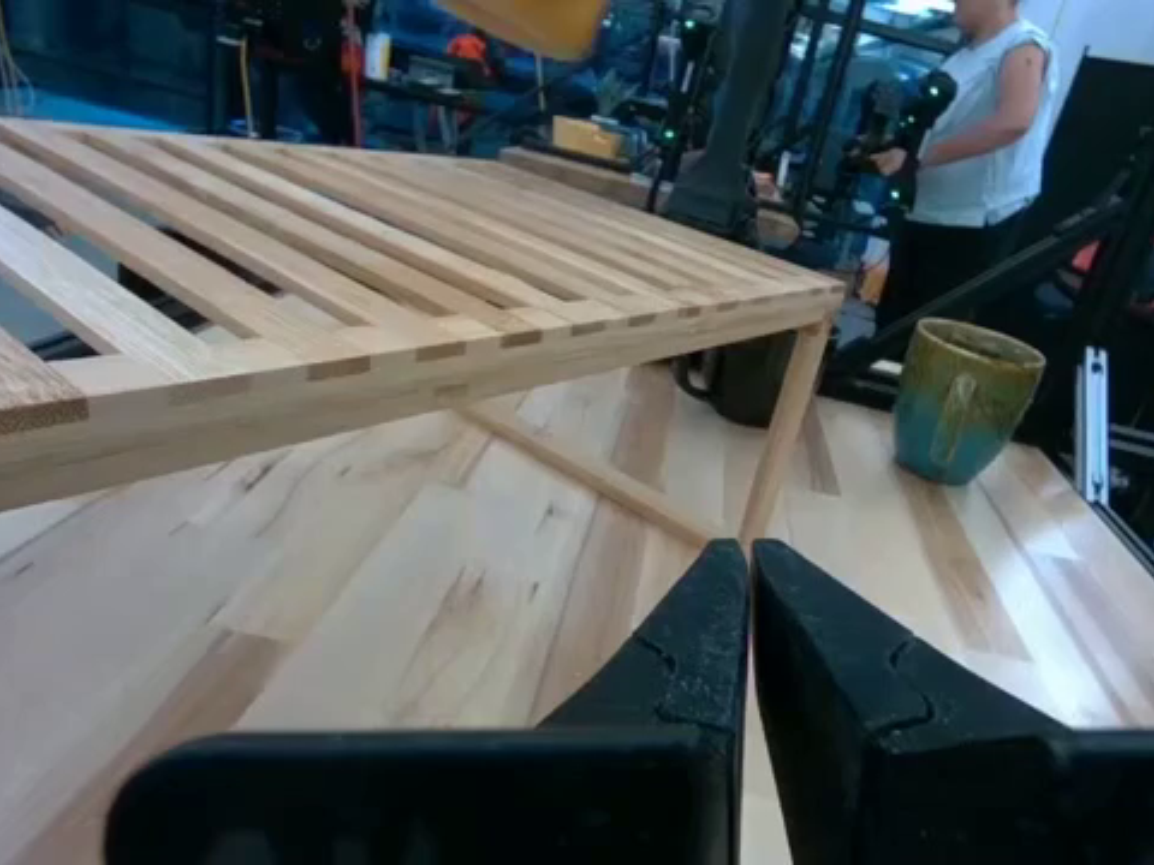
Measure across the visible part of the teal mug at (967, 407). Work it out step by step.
True span ~ 9.9 cm
Endpoints: (899, 385), (1018, 424)
Apparent span = sqrt((1018 - 899)**2 + (424 - 385)**2) = 125 px
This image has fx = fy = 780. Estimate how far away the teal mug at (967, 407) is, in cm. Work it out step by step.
Depth = focal length * true span / apparent span = 780 * 9.9 / 125 = 61.8 cm
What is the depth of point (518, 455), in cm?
50.8
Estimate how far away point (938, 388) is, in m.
0.625
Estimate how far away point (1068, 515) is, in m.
0.670
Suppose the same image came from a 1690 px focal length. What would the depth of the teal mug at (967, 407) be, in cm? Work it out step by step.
Depth = focal length * true span / apparent span = 1690 * 9.9 / 125 = 133.8 cm
